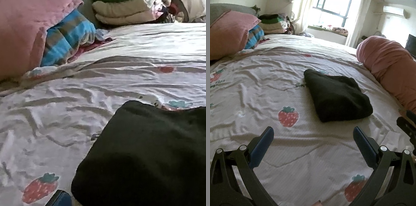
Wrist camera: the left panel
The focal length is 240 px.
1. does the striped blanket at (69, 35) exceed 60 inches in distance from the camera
no
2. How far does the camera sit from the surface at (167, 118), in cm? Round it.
about 38 centimeters
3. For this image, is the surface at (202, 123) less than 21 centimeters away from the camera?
no
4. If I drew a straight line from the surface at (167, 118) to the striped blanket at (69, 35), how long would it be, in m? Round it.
about 0.73 meters
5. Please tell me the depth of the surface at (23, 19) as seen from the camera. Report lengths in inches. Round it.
about 34 inches
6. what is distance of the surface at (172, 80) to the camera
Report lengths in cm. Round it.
about 62 centimeters
